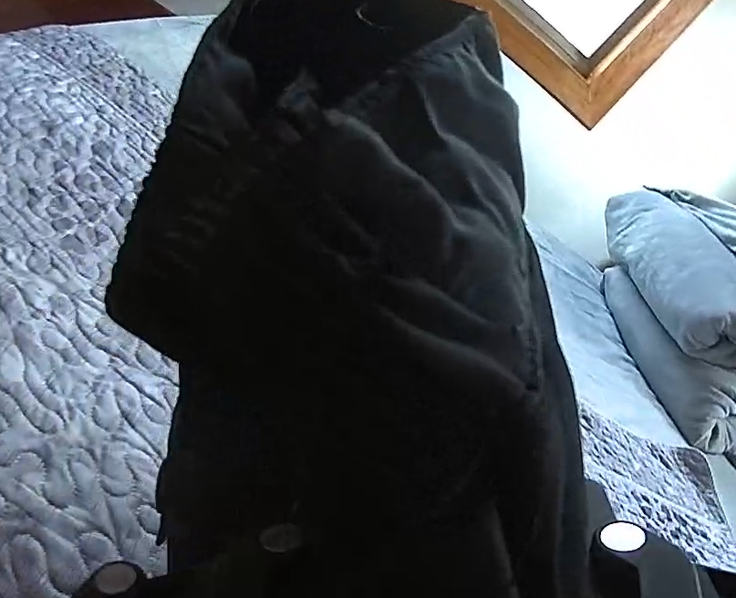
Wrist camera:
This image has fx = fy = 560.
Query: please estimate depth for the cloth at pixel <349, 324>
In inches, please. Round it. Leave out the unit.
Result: 3
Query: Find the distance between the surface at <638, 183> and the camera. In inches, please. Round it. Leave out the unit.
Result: 78
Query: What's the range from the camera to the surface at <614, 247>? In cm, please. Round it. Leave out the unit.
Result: 140
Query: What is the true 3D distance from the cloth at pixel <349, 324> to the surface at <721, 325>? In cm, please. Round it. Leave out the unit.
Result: 114
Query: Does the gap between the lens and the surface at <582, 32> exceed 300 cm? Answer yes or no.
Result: no
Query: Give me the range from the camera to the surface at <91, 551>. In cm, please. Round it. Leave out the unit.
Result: 23
